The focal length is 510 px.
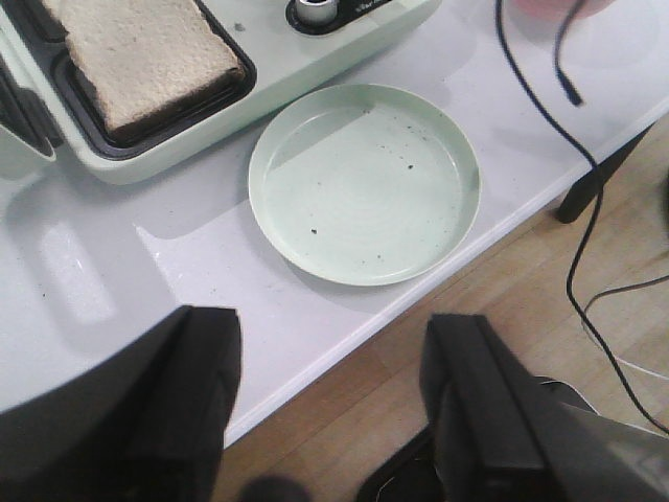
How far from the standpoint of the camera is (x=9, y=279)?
398mm

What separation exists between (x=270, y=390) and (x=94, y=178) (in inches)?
9.08

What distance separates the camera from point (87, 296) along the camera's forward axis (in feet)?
1.29

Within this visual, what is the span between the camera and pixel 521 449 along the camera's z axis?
7.5 cm

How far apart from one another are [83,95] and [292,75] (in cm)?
16.1

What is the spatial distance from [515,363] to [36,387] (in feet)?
1.23

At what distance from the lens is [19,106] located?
1.137 feet

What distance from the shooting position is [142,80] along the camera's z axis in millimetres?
394

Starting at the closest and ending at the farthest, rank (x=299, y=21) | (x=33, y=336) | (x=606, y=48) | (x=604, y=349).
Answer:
1. (x=33, y=336)
2. (x=299, y=21)
3. (x=606, y=48)
4. (x=604, y=349)

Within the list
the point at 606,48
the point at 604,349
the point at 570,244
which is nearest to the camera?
the point at 606,48

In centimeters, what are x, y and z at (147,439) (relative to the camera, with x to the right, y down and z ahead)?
(-2.8, 3.1, 7.8)

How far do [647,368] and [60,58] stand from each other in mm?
1267

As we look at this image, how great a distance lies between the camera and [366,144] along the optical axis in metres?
0.44

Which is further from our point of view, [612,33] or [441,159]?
[612,33]

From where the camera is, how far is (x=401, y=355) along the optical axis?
117.3 cm

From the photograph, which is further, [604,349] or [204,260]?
[604,349]

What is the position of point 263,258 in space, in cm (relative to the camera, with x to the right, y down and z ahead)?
(-5.6, 2.3, 40.5)

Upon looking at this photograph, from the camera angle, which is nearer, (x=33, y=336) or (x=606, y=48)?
(x=33, y=336)

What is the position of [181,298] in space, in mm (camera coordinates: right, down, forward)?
(-117, 53, 393)

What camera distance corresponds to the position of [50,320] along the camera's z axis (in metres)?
0.39

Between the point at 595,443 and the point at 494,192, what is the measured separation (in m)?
0.37

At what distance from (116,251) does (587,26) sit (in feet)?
1.57

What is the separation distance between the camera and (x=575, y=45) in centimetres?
49.6
